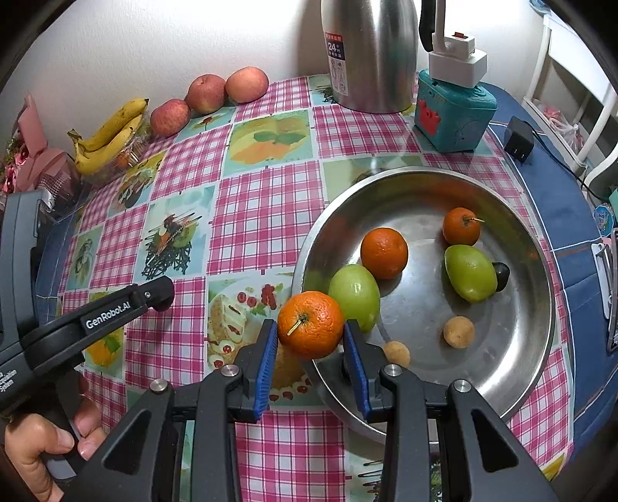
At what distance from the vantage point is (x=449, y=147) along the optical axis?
8.50 inches

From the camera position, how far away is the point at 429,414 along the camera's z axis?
0.07 meters

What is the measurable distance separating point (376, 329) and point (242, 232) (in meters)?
0.15

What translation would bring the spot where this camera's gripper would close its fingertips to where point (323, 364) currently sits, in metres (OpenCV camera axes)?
(0.010, 0.031, 0.023)

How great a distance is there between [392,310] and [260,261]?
0.12m

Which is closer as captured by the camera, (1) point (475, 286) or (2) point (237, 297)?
(1) point (475, 286)

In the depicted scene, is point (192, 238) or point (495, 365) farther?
point (192, 238)

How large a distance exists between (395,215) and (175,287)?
232 mm

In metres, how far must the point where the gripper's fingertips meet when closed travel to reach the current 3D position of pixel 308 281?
0.05

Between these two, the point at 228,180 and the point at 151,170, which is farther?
the point at 151,170

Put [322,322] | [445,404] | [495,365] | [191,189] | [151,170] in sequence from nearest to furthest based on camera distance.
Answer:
[445,404], [322,322], [495,365], [191,189], [151,170]

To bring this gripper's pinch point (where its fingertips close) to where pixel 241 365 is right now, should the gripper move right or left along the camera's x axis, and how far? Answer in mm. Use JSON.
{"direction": "left", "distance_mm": 27}

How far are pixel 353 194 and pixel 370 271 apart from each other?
0.07 metres

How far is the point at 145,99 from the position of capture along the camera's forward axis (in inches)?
10.98

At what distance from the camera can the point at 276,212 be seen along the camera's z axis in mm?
230

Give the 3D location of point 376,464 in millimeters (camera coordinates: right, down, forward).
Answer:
(52, 153, 129)

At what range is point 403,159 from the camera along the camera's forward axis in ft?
0.76

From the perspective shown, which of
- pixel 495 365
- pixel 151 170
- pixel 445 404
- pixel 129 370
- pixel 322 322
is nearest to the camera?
pixel 445 404

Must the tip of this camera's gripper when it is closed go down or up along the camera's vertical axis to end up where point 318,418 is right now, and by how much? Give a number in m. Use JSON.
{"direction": "down", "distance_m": 0.084}

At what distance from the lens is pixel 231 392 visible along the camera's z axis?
7.2 centimetres

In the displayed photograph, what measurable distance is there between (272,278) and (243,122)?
253mm

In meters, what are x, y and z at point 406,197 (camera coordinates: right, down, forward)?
(0.090, -0.063, 0.199)

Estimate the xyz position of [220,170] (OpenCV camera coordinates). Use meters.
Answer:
(-0.110, -0.120, 0.268)

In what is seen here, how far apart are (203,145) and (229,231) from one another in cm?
17.4

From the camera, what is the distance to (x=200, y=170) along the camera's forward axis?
10.84 inches

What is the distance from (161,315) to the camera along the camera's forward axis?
214 mm

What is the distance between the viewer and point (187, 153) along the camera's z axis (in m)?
0.30
